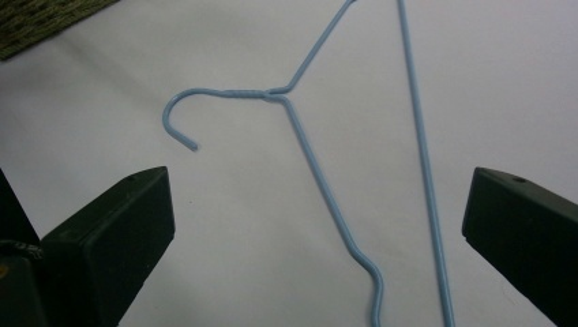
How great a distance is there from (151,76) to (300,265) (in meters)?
0.210

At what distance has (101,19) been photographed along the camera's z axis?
31.3cm

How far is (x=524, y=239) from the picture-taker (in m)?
0.073

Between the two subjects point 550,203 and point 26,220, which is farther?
point 26,220

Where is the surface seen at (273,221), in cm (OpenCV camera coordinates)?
(-1.0, 3.8, 19.3)

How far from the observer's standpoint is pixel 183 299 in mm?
176

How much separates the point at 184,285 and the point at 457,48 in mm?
278

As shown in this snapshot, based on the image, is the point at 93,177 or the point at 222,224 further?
the point at 93,177

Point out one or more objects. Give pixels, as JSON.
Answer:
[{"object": "hanger", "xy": [300, 136]}]

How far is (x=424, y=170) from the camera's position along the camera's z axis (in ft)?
0.657

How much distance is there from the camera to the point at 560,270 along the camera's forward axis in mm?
65

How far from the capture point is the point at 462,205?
187 millimetres

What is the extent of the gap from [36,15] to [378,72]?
332mm

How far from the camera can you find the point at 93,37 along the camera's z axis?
0.985 feet

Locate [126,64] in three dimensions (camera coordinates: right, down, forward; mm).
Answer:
(-153, -93, 277)

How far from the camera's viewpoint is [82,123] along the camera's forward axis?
24.7 cm

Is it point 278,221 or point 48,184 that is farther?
point 48,184

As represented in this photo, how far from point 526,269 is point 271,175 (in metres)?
0.155
